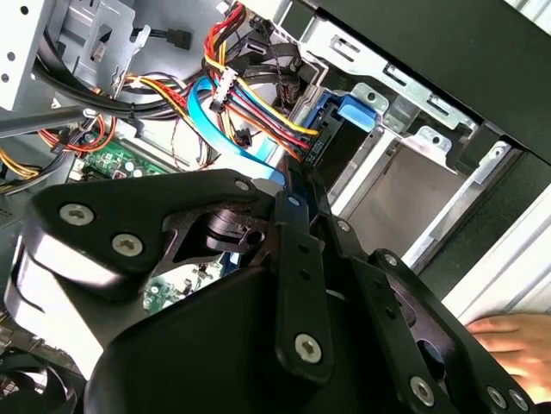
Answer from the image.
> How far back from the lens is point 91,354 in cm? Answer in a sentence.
The camera is 6.4 centimetres from point 91,354.
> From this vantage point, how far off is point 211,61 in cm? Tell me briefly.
About 15.1 centimetres from the camera.
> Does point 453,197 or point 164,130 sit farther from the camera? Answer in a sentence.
My answer is point 164,130.
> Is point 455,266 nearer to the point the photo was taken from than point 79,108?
Yes.
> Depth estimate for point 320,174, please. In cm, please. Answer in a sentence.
I'd say 16.7 centimetres.
